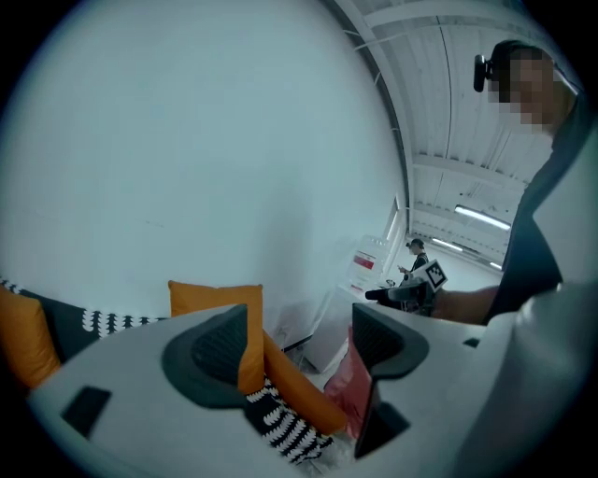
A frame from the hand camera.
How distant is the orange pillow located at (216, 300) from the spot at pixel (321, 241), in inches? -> My estimate is 26.7 in.
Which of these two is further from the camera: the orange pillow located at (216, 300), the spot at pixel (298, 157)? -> Farther: the spot at pixel (298, 157)
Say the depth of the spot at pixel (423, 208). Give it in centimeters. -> About 295.2 cm.
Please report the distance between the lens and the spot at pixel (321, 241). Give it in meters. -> The camera is 0.910 m from the spot at pixel (321, 241).
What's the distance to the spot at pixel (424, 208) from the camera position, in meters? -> Around 2.934 m.
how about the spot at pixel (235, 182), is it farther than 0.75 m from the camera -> no
